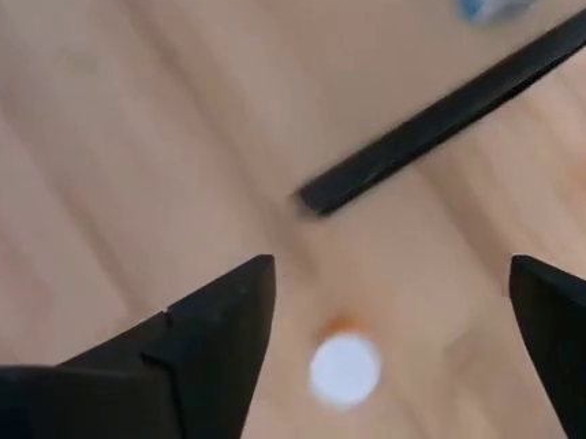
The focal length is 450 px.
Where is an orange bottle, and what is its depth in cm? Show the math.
Location: (343, 369)
Edges: (315, 349), (379, 380)
Size in the image = sqrt((379 - 315)^2 + (380 - 349)^2) = 71 px
Actual size ≈ 4.6 cm
Distance = focal length * actual size / size in the image = 450 * 4.6 / 71 = 29.2 cm
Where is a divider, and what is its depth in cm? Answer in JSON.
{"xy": [469, 104], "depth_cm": 18.4}
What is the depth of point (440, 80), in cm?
36.9
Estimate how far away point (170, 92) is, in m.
0.36
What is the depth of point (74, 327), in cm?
34.3
